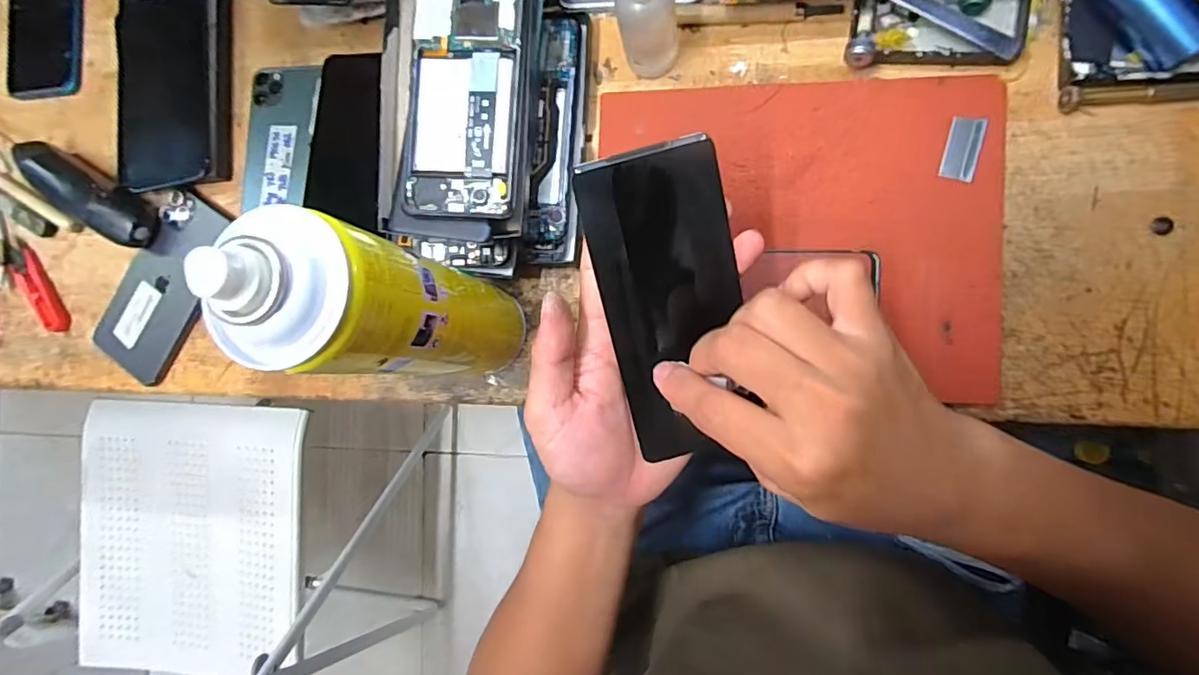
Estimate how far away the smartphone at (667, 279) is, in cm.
28.2
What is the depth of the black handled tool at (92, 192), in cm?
45.2
